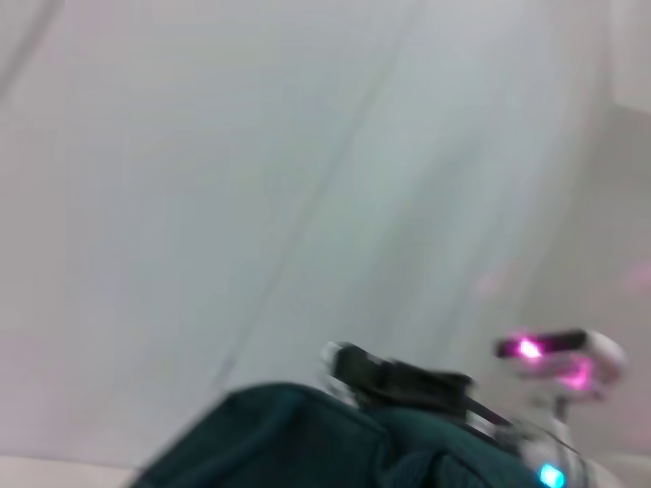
closer: the spot at (330, 36) or the spot at (570, 168): the spot at (330, 36)
viewer distance to the spot at (338, 111): 69.0 centimeters
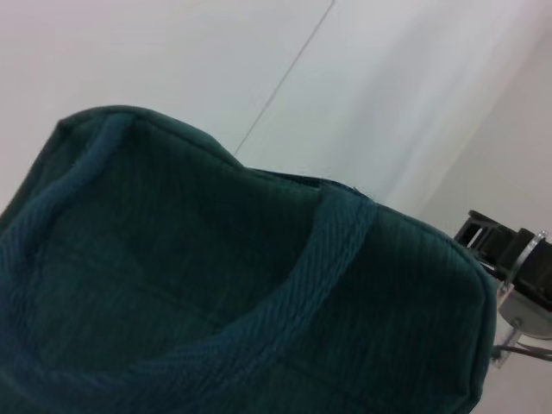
closer: the spot at (282, 81) or the spot at (525, 100): the spot at (282, 81)
viewer distance to the spot at (454, 107): 122.3 centimeters
